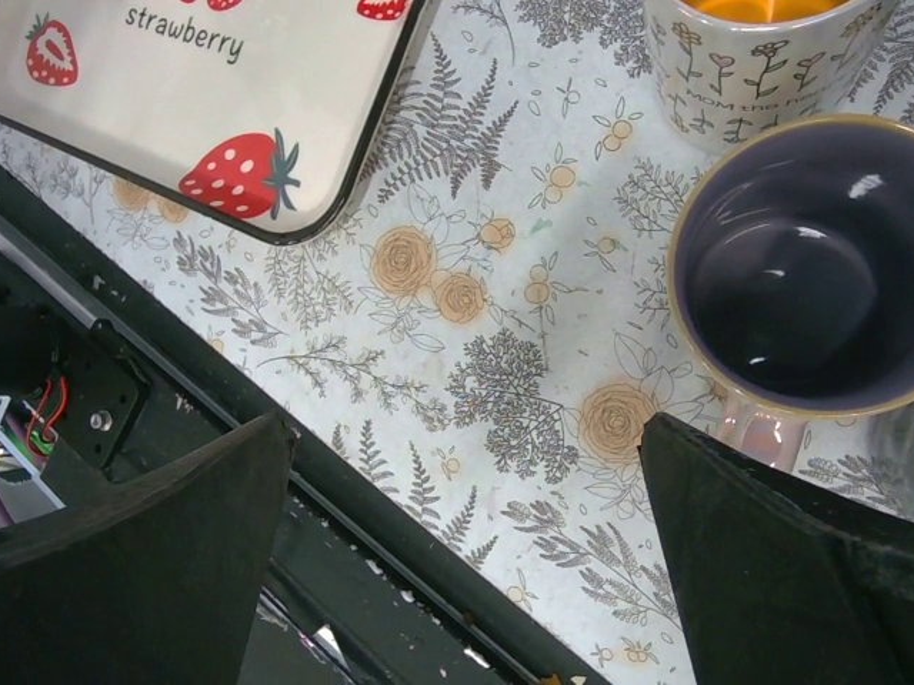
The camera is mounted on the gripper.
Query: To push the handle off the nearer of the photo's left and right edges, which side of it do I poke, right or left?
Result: Left.
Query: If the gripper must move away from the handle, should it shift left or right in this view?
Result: Left.
